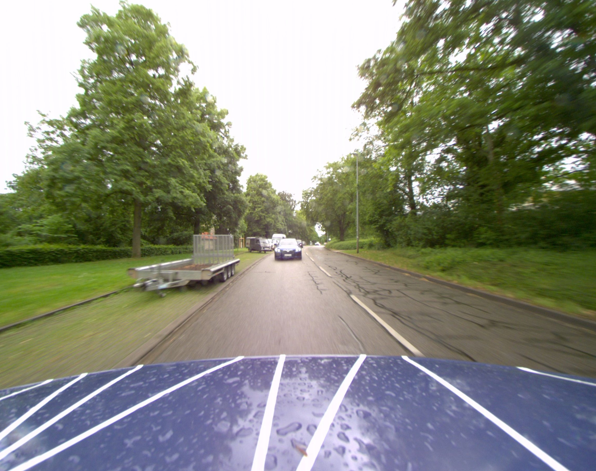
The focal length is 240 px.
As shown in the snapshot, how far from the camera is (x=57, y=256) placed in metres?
15.4

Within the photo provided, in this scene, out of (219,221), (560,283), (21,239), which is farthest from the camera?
(219,221)

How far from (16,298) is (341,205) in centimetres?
3055

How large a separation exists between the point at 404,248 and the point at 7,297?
1922 cm

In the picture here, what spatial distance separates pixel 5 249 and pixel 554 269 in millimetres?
24581

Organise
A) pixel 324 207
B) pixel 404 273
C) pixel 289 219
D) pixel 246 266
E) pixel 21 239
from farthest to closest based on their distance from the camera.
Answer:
pixel 289 219, pixel 324 207, pixel 21 239, pixel 246 266, pixel 404 273

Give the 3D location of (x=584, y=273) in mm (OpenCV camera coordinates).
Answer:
(6425, 853, 5810)

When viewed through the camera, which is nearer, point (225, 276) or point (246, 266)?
point (225, 276)

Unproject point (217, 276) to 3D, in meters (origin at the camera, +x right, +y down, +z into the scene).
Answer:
(-2.80, 1.42, 8.01)

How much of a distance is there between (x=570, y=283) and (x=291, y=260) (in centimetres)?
1261

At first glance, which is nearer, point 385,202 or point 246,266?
point 246,266

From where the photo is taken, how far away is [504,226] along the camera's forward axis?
40.5ft

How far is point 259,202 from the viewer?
156 feet

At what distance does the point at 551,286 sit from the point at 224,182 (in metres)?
18.3

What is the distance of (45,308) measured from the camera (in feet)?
15.4

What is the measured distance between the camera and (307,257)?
18.6m

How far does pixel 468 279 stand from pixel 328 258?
1104 centimetres

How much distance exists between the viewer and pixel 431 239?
13.9 meters

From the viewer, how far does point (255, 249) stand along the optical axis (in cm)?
2462

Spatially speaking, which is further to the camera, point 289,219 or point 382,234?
point 289,219

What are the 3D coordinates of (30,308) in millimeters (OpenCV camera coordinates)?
(-5596, 1525, 4598)

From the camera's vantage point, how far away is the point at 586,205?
8.56 meters

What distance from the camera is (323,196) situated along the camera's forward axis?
3378 centimetres
